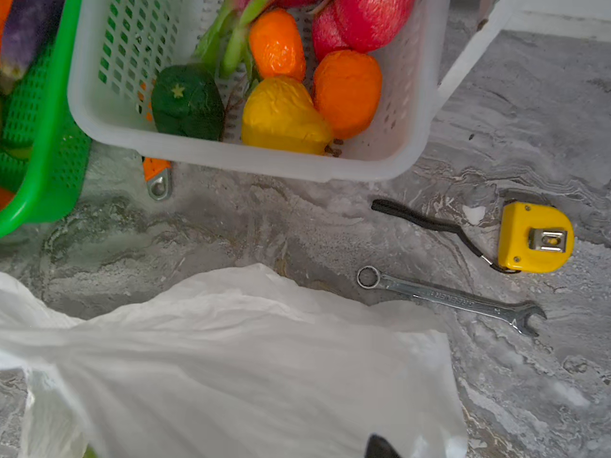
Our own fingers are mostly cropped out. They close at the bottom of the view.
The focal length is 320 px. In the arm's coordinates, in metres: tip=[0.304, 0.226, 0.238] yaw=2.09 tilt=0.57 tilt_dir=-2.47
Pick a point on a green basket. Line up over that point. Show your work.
Green basket: pixel (44, 179)
Where the gripper would land: (287, 351)
Gap right in the image: about -0.187 m
Gap up in the image: about 0.136 m
Image right, in the arm's axes = (cos(yaw), sin(yaw)) = (cos(2.09), sin(2.09)) = (-0.496, 0.868)
Image up, in the arm's axes = (-sin(yaw), cos(yaw)) = (-0.868, -0.496)
Move = gap right * image right + gap up * image up = -0.187 * (-0.496, 0.868) + 0.136 * (-0.868, -0.496) = (-0.025, -0.230) m
Goal = tip + move = (0.304, 0.226) + (-0.025, -0.230) = (0.279, -0.004) m
Length of the move = sqrt((-0.025)^2 + (-0.230)^2) = 0.231 m
Lined up before moving (within 0.02 m)? 0.231 >= 0.02, so no
